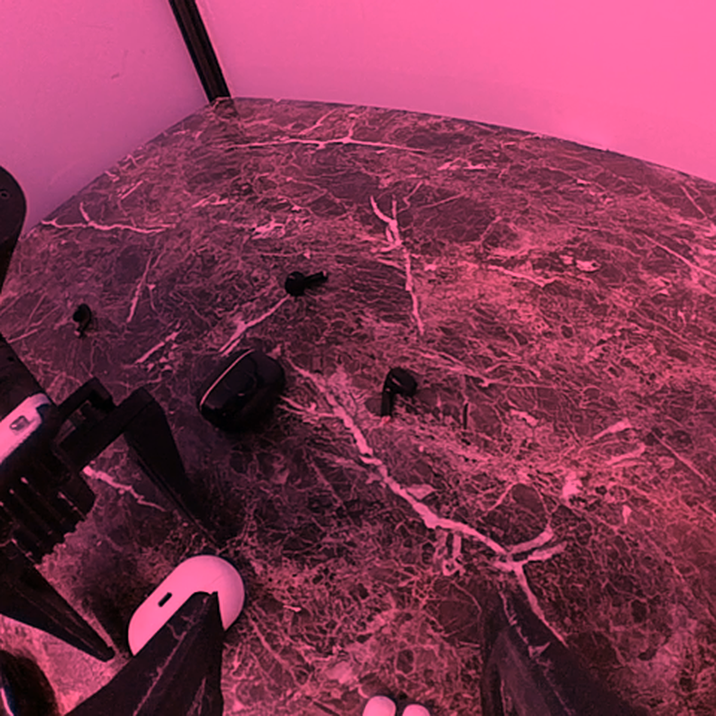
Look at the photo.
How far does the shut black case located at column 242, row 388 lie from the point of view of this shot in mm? 286
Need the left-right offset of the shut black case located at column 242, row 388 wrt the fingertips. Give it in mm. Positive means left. 62
